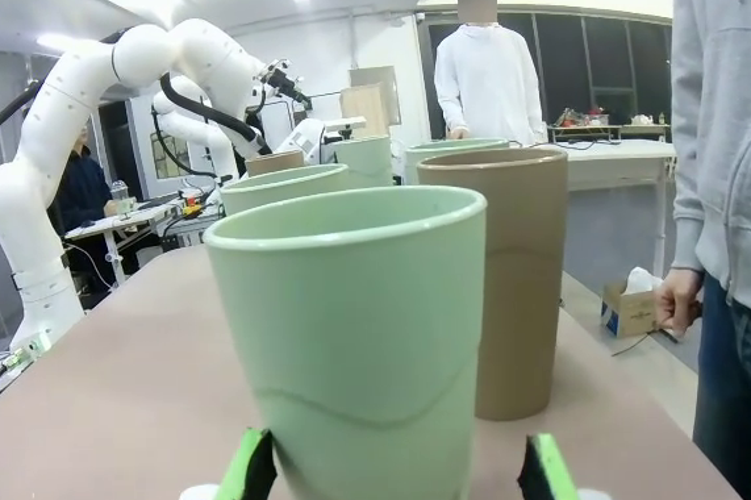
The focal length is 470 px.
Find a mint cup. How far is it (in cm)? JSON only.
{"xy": [350, 290], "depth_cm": 9.4}
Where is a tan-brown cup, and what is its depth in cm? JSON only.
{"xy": [522, 182], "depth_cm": 21.9}
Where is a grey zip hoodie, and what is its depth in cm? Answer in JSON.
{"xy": [710, 92], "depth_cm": 37.6}
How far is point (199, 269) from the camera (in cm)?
75.9
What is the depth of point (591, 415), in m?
0.269
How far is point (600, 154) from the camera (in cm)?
158.6
